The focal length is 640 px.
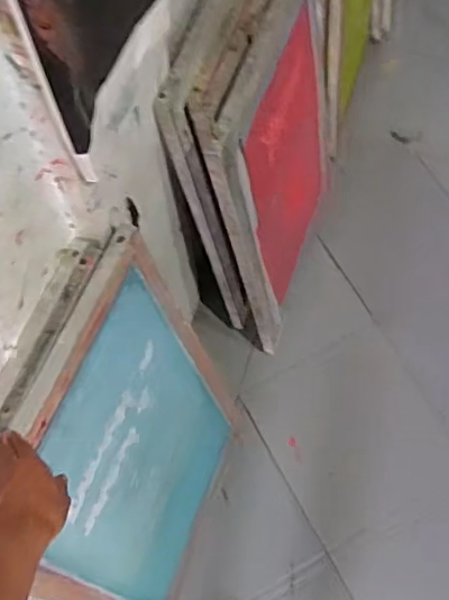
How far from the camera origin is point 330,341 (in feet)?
5.320

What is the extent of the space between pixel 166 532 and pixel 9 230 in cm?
72.5

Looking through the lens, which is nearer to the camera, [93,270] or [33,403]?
[33,403]

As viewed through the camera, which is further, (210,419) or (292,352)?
(292,352)

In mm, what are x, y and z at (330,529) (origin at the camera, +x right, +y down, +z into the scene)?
(267, 573, 1594)

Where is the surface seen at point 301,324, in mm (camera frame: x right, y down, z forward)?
(198, 61, 1622)

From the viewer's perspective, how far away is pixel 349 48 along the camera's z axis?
1.871 metres

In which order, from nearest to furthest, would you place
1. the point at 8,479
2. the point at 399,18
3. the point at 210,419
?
the point at 8,479, the point at 210,419, the point at 399,18

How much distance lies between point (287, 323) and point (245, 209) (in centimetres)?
55.9

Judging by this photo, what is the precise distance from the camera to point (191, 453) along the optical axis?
1.262m

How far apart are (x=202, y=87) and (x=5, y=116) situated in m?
0.439

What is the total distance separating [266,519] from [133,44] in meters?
1.036

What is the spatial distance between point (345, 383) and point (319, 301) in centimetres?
21.9

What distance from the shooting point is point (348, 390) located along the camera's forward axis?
63.61 inches

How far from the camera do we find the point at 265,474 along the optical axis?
4.806 feet

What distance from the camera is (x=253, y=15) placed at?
1098 mm

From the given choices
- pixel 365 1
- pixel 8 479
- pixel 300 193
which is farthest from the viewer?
pixel 365 1

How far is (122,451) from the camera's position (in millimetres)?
1000

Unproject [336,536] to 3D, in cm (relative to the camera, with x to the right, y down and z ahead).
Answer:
(28.1, 58.9, 159.0)

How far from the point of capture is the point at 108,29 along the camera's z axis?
0.754 meters

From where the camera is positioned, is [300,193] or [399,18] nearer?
[300,193]

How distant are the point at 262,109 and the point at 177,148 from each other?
0.180 metres

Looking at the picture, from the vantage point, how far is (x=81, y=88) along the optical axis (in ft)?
2.301
